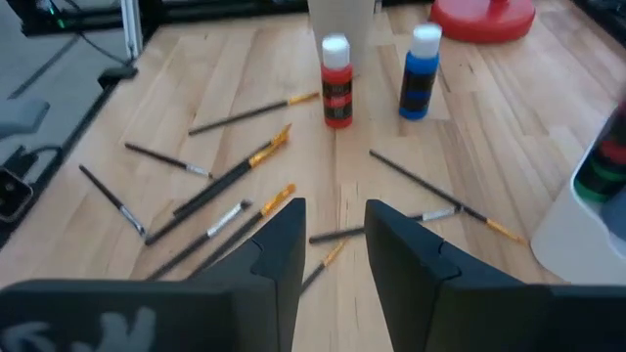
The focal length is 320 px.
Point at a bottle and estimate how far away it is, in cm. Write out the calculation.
Location: (421, 65)
Edge pixels: (413, 120), (427, 23)
Apparent size = √((427 - 413)² + (120 - 23)²) = 98 px
Actual size ≈ 10.3 cm
Depth = focal length × actual size / apparent size = 320 × 10.3 / 98 = 33.6 cm
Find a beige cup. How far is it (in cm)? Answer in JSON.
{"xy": [339, 16], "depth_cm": 35.6}
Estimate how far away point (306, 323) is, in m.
0.242
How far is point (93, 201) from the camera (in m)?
0.340
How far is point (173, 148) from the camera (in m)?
0.382
